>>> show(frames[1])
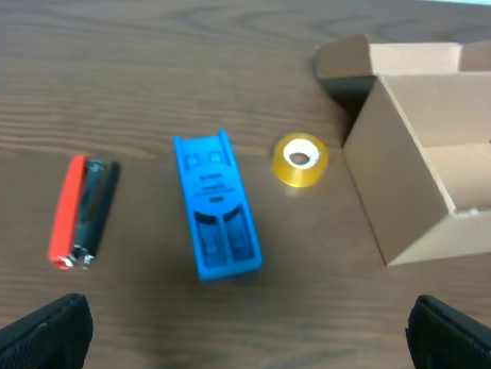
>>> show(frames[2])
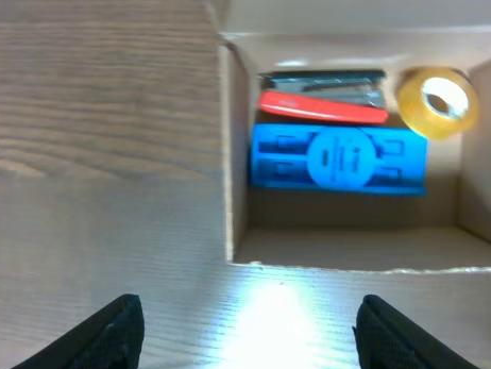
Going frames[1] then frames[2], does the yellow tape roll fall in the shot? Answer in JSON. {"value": "no"}
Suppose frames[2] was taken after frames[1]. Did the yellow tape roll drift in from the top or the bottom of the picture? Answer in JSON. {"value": "the bottom"}
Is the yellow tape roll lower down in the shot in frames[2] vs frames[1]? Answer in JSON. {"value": "no"}
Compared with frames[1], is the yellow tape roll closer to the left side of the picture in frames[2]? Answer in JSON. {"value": "no"}
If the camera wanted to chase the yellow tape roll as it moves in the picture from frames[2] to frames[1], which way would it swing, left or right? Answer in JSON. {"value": "left"}
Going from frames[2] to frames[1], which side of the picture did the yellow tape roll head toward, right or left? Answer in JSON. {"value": "left"}
